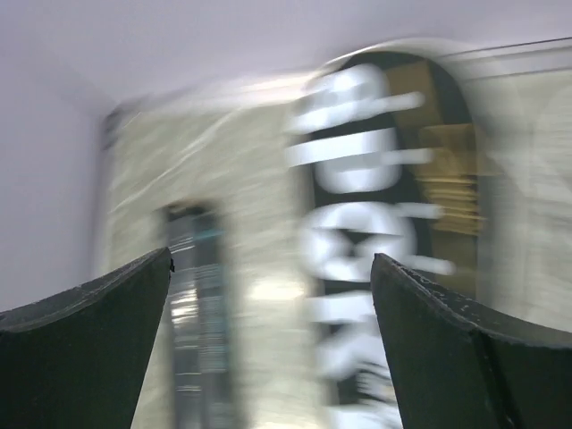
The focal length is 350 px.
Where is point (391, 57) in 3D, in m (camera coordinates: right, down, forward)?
(0.131, -0.197, 0.429)

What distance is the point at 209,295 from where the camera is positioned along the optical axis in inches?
16.10

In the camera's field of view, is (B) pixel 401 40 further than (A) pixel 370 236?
Yes

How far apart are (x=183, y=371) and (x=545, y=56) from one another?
1.876ft

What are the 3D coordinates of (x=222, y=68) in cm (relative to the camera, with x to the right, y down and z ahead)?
(-8.5, -20.3, 47.8)

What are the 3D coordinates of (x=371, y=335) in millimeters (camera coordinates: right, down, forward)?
(91, 125, 366)

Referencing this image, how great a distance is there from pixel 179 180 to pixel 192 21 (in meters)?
0.196

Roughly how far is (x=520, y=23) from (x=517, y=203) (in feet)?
0.682

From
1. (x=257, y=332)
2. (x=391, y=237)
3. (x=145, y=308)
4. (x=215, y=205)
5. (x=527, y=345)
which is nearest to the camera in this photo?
(x=527, y=345)

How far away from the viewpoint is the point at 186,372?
39.6 centimetres

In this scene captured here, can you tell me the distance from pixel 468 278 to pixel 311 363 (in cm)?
19.2

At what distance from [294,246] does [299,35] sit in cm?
25.3

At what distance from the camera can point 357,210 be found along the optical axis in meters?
0.401

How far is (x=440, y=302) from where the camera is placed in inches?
3.59

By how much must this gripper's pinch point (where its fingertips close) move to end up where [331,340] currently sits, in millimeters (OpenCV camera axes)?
(57, 119, 235)

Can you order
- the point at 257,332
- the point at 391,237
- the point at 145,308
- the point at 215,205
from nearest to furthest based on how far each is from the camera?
the point at 145,308 < the point at 391,237 < the point at 257,332 < the point at 215,205

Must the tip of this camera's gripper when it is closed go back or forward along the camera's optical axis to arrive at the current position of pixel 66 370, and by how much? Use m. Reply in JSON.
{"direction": "back", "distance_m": 0.071}

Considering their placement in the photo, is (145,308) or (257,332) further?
(257,332)

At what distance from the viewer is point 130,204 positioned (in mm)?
482

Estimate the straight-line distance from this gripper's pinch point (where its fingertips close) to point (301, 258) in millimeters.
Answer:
274

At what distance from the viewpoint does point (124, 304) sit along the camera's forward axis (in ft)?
0.345

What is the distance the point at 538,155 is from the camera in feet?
1.292

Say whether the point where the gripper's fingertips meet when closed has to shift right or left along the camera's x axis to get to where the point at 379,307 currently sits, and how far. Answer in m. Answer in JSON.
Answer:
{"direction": "right", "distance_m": 0.043}

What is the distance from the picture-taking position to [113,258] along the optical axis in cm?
46.9

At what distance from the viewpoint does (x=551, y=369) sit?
0.160 ft

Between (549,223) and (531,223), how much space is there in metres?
0.017

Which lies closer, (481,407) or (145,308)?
(481,407)
